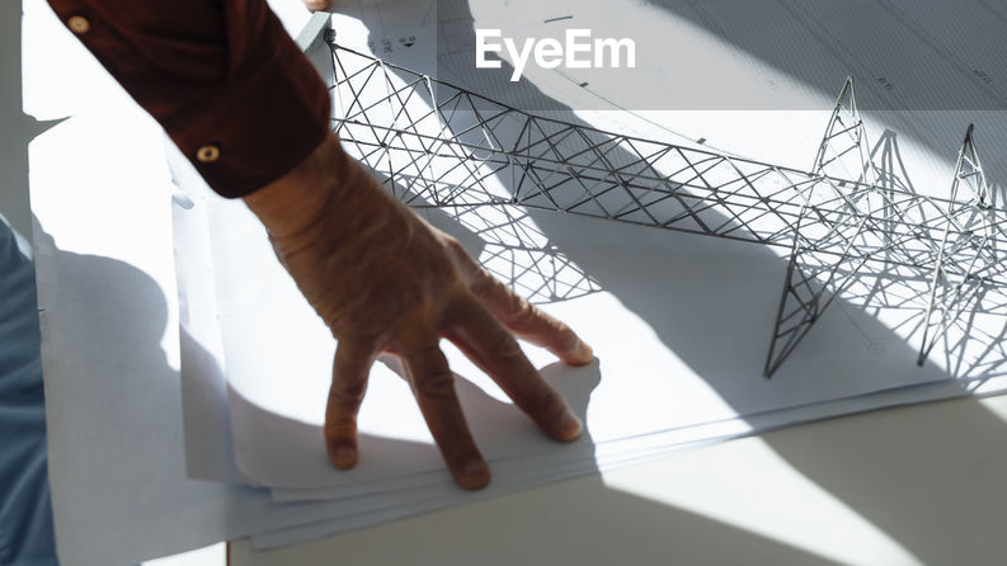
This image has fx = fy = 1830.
[INFO] the shirt cuff at pixel (257, 119) observed depth (m): 0.867
